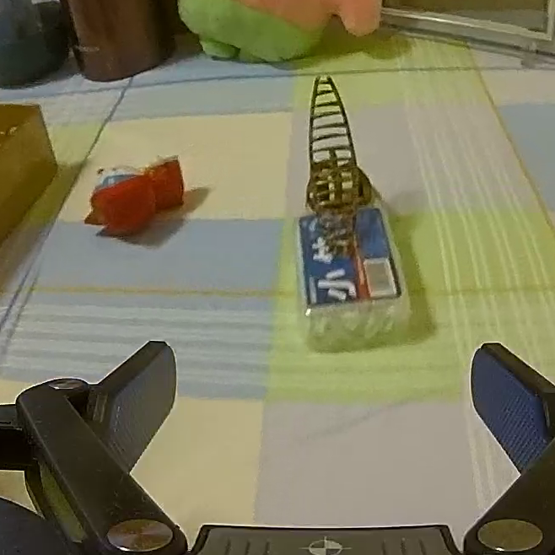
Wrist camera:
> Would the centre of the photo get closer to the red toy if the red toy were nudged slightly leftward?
no
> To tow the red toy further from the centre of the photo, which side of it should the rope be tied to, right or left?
left
